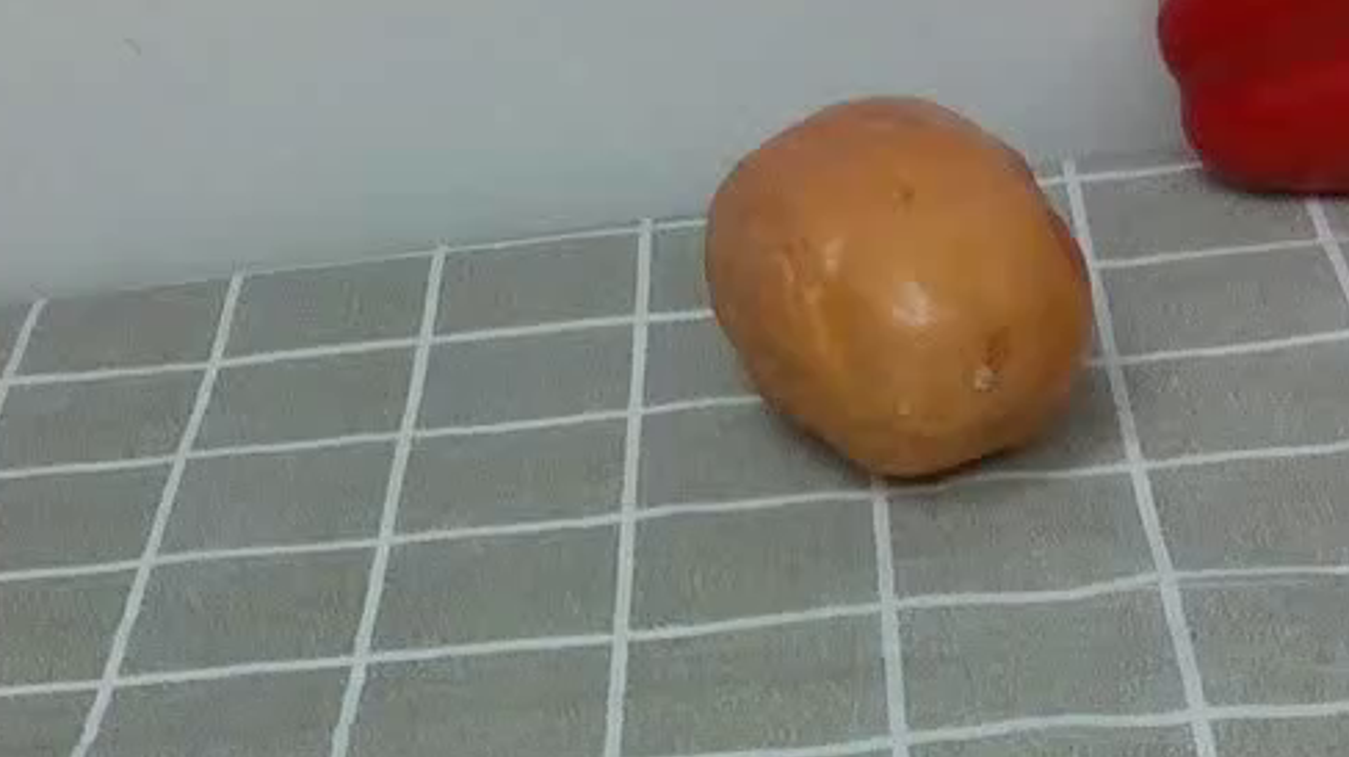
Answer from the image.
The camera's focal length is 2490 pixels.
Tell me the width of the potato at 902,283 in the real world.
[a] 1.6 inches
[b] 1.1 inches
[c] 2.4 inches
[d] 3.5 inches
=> [c]
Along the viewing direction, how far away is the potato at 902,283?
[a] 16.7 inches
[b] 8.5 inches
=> [a]
